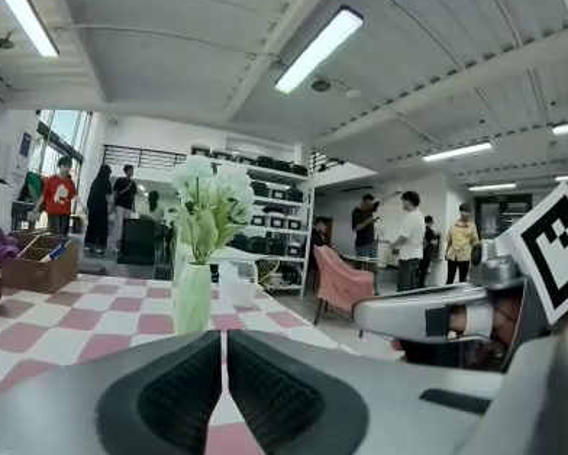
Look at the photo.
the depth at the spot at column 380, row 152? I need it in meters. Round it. 4.64
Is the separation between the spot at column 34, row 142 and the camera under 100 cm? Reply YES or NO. NO
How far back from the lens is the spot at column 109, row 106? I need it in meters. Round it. 2.29
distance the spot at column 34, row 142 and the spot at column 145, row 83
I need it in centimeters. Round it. 303
